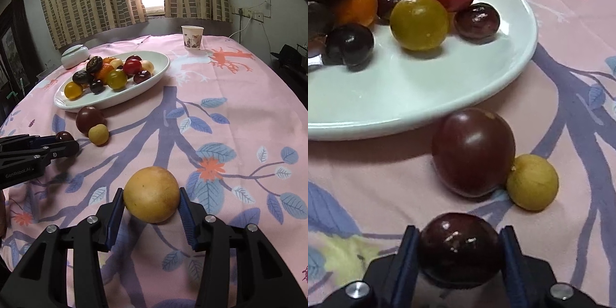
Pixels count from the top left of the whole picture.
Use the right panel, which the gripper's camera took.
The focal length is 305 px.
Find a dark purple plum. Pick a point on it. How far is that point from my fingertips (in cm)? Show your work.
Where the fingertips would meet: pixel (457, 235), depth ≈ 13.1 cm
Dark purple plum: pixel (460, 250), depth ≈ 10.1 cm
Forward = object depth - fingertip depth = 10.1 - 13.1 = -3.0 cm
Right of the fingertips ≈ 0.1 cm
Down from the fingertips ≈ -0.2 cm
Total distance = sqrt(forward^2 + right^2 + down^2) = sqrt((-3.0)^2 + 0.1^2 + (-0.2)^2) = 3.0 cm
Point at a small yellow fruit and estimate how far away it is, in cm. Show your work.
Position in the image: (533, 182)
Edges: (524, 210), (542, 157)
Size in pixels = sqrt((542 - 524)^2 + (210 - 157)^2) = 56 px
Physical size ≈ 2.6 cm
Depth = focal length * physical size / size in pixels = 305 * 2.6 / 56 = 14.2 cm
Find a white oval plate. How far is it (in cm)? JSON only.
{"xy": [360, 100], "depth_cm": 16.7}
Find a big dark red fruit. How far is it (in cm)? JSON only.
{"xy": [472, 152], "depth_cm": 12.6}
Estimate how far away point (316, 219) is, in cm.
12.6
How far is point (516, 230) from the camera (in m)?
0.139
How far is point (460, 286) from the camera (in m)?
0.110
